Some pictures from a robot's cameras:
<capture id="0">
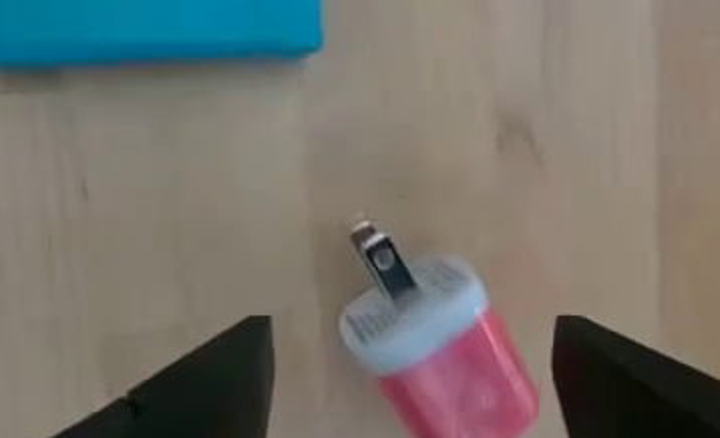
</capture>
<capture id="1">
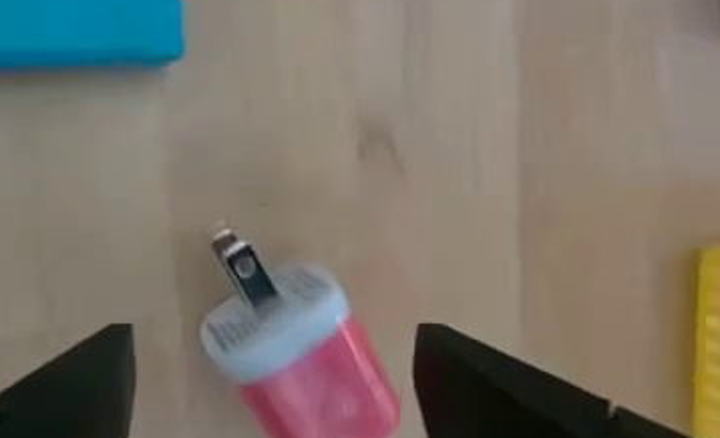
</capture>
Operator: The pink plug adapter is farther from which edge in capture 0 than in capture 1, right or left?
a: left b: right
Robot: a
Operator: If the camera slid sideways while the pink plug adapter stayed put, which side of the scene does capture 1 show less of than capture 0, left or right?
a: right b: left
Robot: b
